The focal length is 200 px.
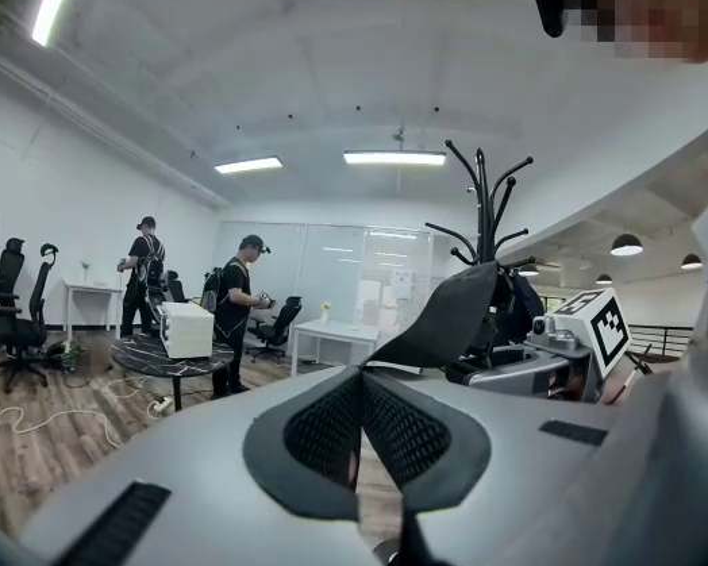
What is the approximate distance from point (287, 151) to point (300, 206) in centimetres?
103.5

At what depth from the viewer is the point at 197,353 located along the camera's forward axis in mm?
1028

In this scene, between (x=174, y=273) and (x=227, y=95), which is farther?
(x=174, y=273)

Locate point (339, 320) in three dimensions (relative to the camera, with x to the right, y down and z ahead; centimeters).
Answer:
(-23.5, 62.9, 335.9)

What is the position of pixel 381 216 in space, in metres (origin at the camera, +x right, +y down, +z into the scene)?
(0.472, -1.131, 3.340)

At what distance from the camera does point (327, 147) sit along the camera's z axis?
2.98 metres

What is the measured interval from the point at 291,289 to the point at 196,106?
3526 mm

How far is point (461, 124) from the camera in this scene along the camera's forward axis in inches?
83.09

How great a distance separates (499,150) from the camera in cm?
229.2

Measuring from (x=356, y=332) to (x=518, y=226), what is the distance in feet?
8.56

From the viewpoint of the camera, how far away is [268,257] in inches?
144.89

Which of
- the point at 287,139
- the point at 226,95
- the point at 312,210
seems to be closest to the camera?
the point at 226,95

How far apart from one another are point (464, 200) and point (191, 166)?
503.5 centimetres

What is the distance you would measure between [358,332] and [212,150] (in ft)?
14.43

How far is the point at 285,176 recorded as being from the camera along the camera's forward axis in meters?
3.74

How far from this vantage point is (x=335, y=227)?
3.50m

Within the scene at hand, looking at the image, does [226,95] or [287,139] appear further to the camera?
[287,139]

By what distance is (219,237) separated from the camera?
3.95 m

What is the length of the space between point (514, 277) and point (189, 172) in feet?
15.51

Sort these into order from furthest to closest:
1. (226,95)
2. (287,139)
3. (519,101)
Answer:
(287,139), (226,95), (519,101)

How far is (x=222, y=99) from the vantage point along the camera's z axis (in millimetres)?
2037

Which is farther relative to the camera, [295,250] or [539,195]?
[295,250]

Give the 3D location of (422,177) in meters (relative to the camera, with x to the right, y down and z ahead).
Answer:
(1.191, -1.833, 3.170)
